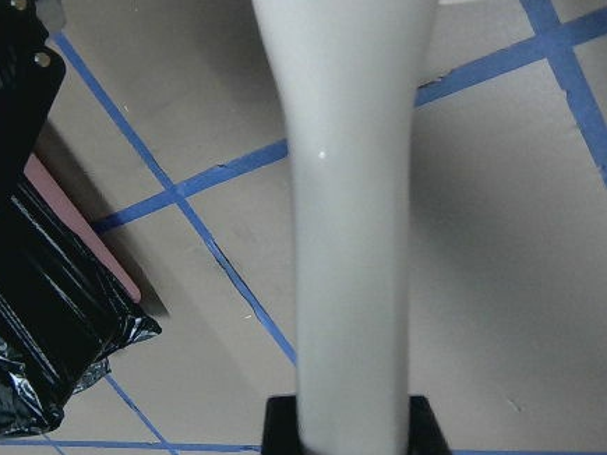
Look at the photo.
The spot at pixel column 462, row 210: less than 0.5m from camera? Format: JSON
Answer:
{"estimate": true}
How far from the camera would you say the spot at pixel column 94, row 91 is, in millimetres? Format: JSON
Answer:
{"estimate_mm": 371}
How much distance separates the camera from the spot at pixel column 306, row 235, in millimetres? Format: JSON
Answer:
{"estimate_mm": 131}
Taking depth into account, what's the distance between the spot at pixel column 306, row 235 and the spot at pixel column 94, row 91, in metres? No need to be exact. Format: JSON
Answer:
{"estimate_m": 0.28}
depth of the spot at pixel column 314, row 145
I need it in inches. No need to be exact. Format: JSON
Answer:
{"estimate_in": 5}
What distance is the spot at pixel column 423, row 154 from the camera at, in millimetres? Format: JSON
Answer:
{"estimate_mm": 297}
